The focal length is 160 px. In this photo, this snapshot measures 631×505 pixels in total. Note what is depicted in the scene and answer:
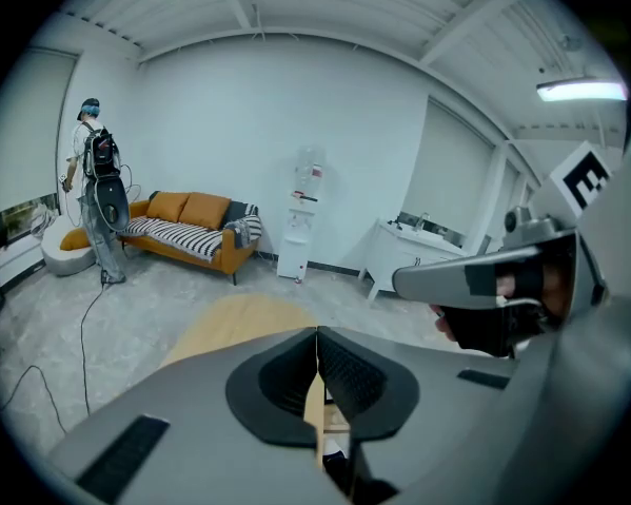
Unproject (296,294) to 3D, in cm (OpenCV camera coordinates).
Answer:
(-17.9, 39.9, 146.3)

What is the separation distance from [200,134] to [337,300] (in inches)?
92.44

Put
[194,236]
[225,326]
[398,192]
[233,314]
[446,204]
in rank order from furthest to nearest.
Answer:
1. [446,204]
2. [398,192]
3. [194,236]
4. [233,314]
5. [225,326]

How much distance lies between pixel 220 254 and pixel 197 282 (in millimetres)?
403

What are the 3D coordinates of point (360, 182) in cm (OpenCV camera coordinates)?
(48.8, -75.3, 160.0)

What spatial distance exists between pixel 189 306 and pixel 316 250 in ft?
4.605

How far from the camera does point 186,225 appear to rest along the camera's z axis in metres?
1.388

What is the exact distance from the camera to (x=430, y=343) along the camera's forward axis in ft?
3.793

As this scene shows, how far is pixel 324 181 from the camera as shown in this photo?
1.594 metres

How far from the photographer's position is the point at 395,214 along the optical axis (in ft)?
5.693

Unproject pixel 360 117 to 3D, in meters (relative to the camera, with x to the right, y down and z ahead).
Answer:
(0.471, -1.407, 1.328)

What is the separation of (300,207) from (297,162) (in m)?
0.412

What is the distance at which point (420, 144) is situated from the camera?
1.532 m

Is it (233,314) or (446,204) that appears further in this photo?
(446,204)

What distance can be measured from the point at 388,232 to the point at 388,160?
0.802 m

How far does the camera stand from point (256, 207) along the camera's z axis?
1668 millimetres

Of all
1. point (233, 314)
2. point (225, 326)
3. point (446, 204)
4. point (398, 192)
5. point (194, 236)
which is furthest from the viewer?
point (446, 204)

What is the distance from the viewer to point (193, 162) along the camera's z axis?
141.2 cm

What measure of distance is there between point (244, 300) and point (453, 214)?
9.191ft

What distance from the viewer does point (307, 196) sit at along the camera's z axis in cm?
138.9

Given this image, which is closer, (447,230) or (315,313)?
(315,313)

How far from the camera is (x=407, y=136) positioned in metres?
1.393

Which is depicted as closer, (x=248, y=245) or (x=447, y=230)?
(x=248, y=245)
